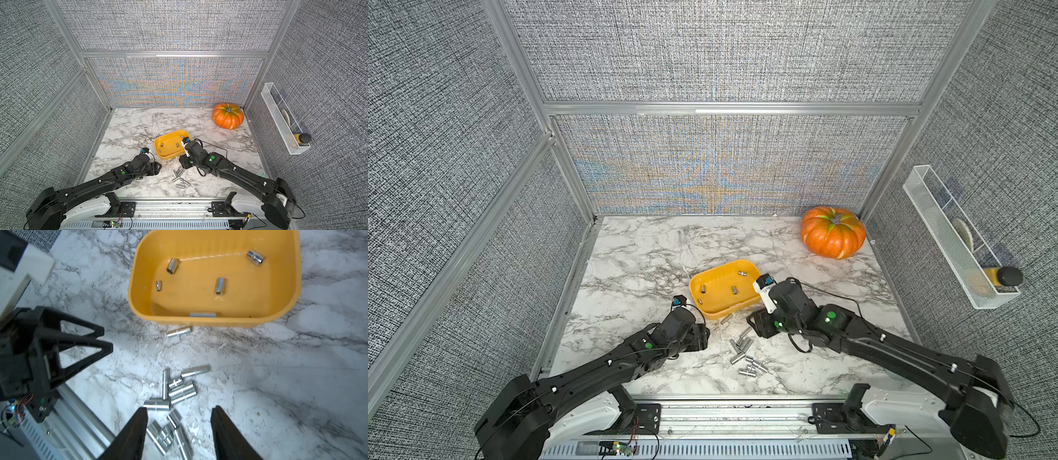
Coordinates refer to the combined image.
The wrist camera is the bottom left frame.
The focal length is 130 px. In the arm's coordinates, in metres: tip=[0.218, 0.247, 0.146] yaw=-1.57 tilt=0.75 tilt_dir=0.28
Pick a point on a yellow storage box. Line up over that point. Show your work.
Yellow storage box: pixel (290, 289)
Spot straight below the gripper: (199, 393)
Gap right in the picture ≈ 0.124 m
Gap up in the picture ≈ 0.128 m
Picture right, in the arm's axes = (cos(yaw), sin(yaw)) = (cos(-1.57), sin(-1.57)) = (0.001, -1.000)
Picture up, in the arm's axes = (-sin(yaw), cos(yaw)) = (1.000, 0.001)
Move = gap right × picture right + gap up × picture up = 0.124 × (0.001, -1.000) + 0.128 × (1.000, 0.001) = (0.128, -0.124) m
Goal = tip + move = (0.218, 0.247) + (0.128, -0.124) = (0.346, 0.123) m
Length of the move = √(0.128² + (-0.124)²) = 0.178 m
Lined up before the move (within 0.02 m)? 0.178 ≥ 0.02, so no
